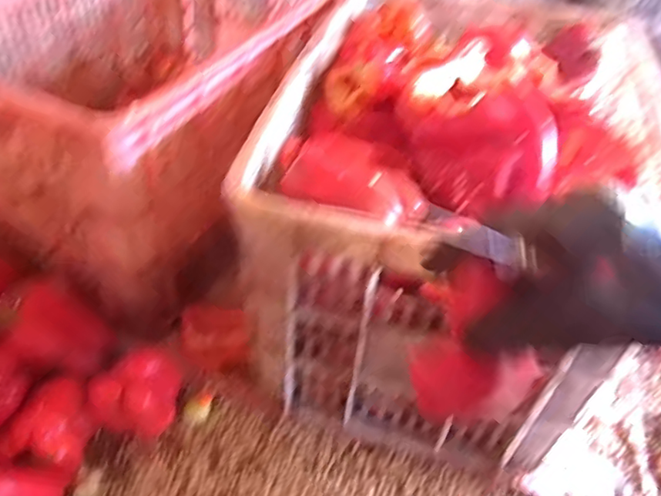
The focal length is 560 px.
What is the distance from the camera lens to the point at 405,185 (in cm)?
48.2

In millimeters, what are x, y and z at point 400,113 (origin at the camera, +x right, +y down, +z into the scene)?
(70, -136, 596)

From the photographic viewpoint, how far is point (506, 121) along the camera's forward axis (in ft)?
1.653

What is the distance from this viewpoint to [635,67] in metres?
0.679

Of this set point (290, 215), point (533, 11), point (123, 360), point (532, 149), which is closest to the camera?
point (290, 215)

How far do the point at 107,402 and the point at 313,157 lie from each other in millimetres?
326

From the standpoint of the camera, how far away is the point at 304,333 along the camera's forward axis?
521mm

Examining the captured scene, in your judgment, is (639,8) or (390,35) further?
(639,8)

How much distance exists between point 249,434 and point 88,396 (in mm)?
174

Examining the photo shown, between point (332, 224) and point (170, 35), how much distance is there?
64.6 centimetres

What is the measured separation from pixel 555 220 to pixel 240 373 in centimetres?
44.8

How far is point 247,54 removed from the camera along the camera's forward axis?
615mm

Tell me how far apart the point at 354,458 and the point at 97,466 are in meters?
0.263

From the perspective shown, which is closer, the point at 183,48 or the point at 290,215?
the point at 290,215

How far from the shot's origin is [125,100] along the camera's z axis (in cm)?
88.7

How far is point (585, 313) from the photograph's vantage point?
0.274 m

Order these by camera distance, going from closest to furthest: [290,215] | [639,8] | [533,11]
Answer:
[290,215] → [533,11] → [639,8]

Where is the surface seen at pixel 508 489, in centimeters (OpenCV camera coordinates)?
(18.4, 25.2, 58.2)

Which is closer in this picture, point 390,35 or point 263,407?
point 263,407

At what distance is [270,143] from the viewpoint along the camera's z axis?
1.726 feet

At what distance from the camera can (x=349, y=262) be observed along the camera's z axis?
17.41 inches

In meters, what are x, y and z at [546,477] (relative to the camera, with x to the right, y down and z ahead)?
(0.224, 0.240, 0.586)

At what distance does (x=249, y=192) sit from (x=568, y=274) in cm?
25.0
